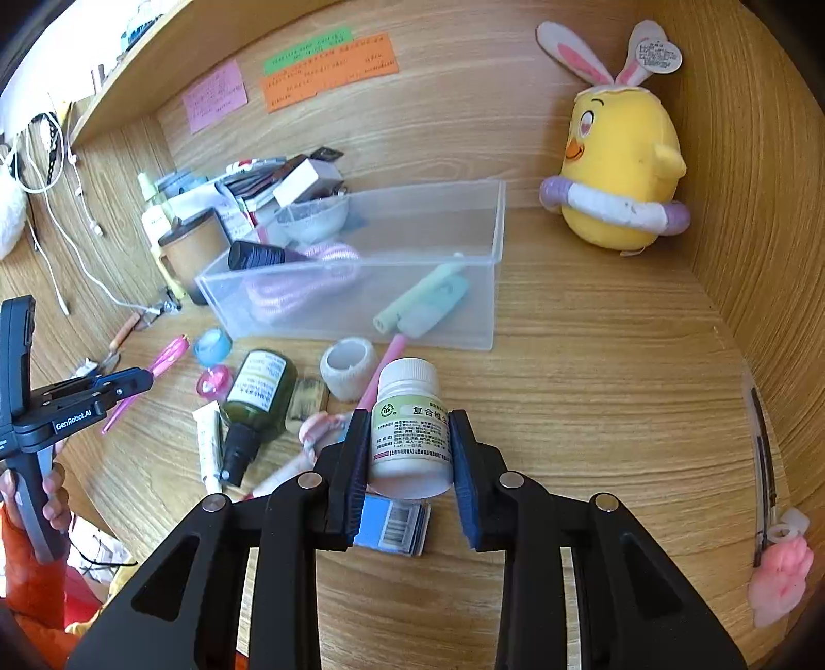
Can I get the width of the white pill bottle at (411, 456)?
About 1 inch
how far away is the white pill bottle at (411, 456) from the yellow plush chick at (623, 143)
About 11 inches
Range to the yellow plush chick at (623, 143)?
About 7 inches
